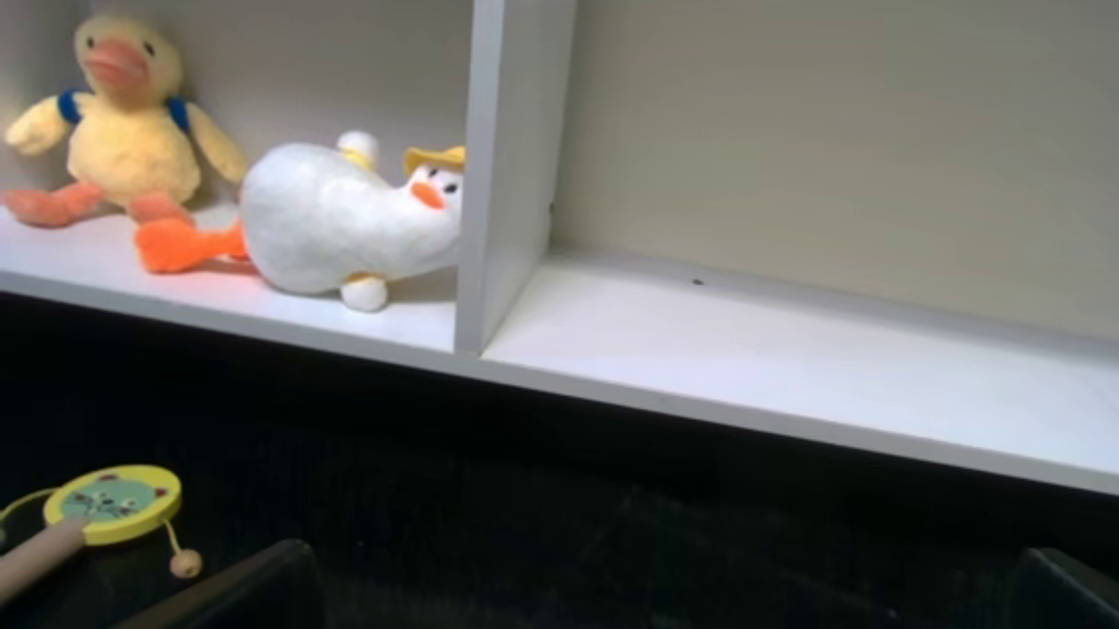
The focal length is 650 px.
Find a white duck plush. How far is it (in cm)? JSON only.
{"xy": [344, 234], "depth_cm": 31.4}
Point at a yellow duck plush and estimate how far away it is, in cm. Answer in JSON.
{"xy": [139, 129], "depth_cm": 37.9}
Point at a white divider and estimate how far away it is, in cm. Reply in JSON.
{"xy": [520, 52], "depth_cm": 28.5}
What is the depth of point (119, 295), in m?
0.313
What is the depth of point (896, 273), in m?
0.493
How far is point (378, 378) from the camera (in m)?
0.443
